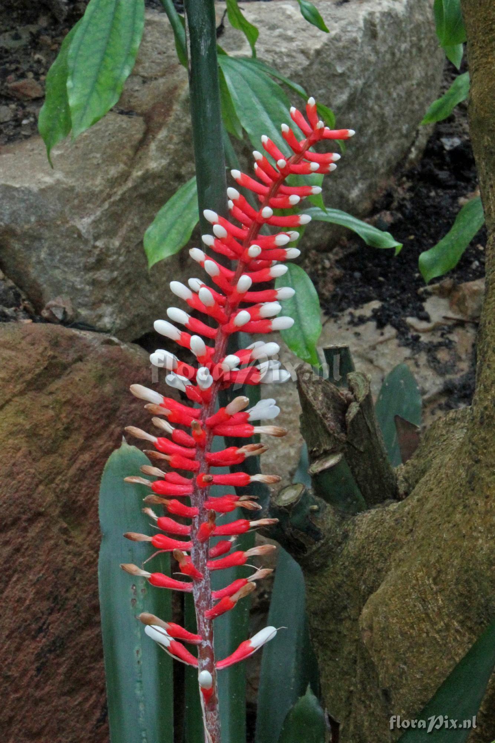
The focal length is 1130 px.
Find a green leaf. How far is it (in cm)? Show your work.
Pixel: (57, 99)
Endpoints: (49, 163), (78, 20)
Size in the image = √((78 - 49)² + (163 - 20)²) = 146 px
Actual size ≈ 11.0 cm
Distance = focal length · actual size / size in the image = 1130 · 11.0 / 146 = 85.1 cm
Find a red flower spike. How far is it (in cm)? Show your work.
Pixel: (211, 379)
Endpoints: (207, 735), (309, 98)
Size in the image = √((309 - 207)² + (735 - 98)²) = 645 px
Actual size ≈ 36.4 cm
Distance = focal length · actual size / size in the image = 1130 · 36.4 / 645 = 63.8 cm
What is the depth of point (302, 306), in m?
0.856
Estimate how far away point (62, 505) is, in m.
0.874
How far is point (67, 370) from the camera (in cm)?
90.6
